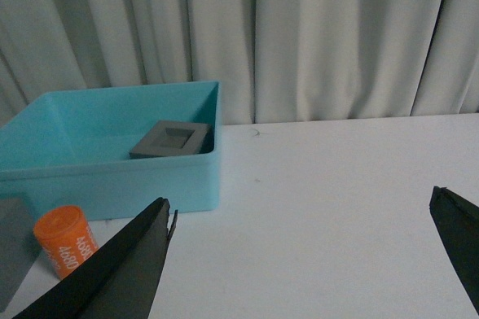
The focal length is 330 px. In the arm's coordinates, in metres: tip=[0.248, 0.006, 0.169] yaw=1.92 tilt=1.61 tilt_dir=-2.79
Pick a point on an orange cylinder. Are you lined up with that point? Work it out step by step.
Orange cylinder: pixel (62, 231)
Going straight down, the gripper lands: below the image
Error right in the image ≈ -0.216 m
Error up in the image ≈ 0.160 m
Image right, in the arm's axes = (cos(yaw), sin(yaw)) = (cos(1.92), sin(1.92)) = (-0.342, 0.940)
Image up, in the arm's axes = (-sin(yaw), cos(yaw)) = (-0.940, -0.342)
Move = error right × image right + error up × image up = -0.216 × (-0.342, 0.940) + 0.160 × (-0.940, -0.342) = (-0.077, -0.258) m
New position = tip + move = (0.248, 0.006) + (-0.077, -0.258) = (0.171, -0.252) m
Length of the move = √((-0.077)² + (-0.258)²) = 0.269 m
Lined up (within 0.02 m)? 0.269 ≥ 0.02, so no
